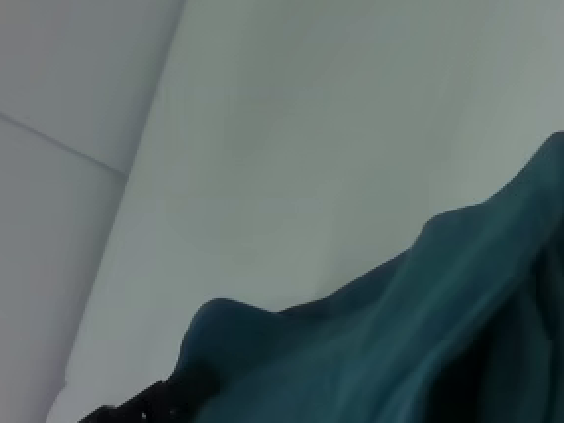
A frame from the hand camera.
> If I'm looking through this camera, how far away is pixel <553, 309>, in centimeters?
41.7cm
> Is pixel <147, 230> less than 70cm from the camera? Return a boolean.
false
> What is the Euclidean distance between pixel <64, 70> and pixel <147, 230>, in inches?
9.0in
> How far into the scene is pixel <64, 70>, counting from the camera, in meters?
1.134m
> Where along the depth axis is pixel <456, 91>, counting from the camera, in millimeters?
588mm
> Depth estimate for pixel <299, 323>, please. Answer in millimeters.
601mm
